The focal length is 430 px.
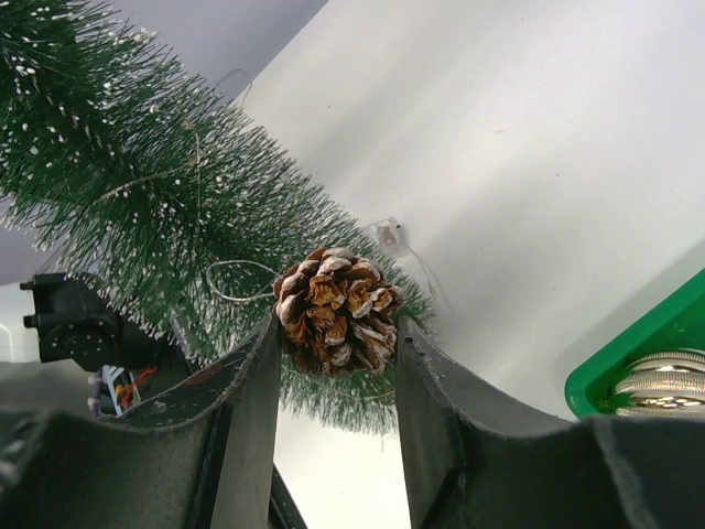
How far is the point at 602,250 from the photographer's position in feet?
1.139

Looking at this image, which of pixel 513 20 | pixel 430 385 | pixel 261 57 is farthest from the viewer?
pixel 261 57

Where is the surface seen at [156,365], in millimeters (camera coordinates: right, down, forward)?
(-234, 116, 513)

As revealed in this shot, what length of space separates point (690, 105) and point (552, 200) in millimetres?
131

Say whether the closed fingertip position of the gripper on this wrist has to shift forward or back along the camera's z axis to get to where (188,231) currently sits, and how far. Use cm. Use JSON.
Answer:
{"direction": "forward", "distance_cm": 2.3}

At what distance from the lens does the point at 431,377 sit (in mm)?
91

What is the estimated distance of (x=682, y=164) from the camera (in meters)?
0.342

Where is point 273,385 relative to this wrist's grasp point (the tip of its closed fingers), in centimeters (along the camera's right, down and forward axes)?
(-1.2, 0.4, -6.1)

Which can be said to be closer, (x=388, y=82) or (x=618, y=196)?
(x=618, y=196)

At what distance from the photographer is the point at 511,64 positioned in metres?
0.444

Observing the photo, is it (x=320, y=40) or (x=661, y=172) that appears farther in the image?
(x=320, y=40)

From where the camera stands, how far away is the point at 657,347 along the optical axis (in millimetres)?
268

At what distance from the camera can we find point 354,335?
13.1cm

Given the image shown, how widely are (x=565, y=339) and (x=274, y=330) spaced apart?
0.285 m

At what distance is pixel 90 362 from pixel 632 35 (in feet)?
2.038

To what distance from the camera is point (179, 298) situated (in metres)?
0.182

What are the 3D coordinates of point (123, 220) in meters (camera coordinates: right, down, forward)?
(-0.086, -0.018, 0.161)

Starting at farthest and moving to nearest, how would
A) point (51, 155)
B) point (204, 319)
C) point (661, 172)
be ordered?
point (661, 172) > point (204, 319) > point (51, 155)

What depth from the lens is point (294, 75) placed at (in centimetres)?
59.7

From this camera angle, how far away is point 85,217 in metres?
0.157

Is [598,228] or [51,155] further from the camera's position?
[598,228]

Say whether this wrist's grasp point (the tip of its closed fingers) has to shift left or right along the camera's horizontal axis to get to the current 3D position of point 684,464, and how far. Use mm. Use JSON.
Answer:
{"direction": "right", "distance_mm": 28}

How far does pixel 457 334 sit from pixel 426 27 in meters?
0.374

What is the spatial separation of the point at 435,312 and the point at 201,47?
0.535 meters

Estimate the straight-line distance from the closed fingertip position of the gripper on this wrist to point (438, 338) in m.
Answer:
0.252

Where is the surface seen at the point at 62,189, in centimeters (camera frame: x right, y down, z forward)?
(-10.2, -2.8, 15.0)

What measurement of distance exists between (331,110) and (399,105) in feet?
0.306
